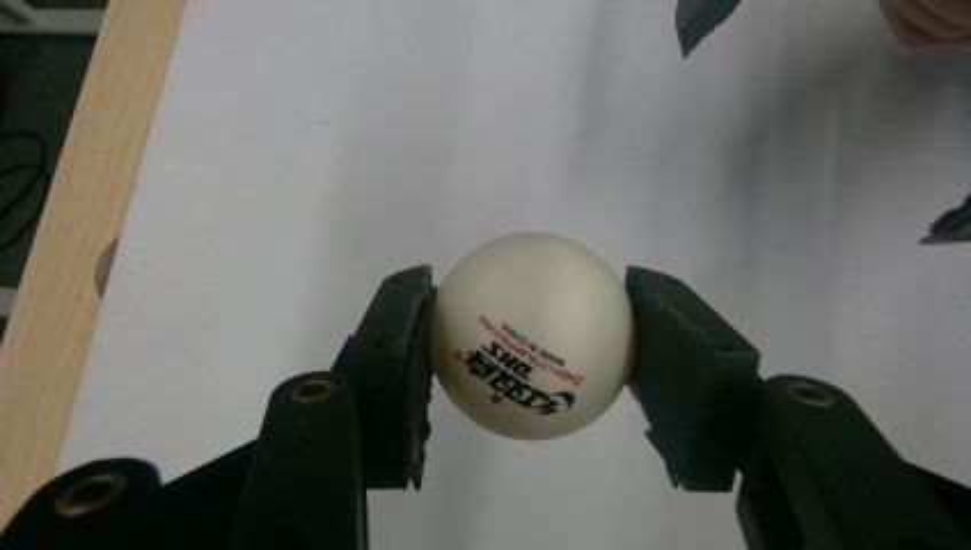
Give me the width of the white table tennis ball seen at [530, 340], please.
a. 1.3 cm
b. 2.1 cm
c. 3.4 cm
c
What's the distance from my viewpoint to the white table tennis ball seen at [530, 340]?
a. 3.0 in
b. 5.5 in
a
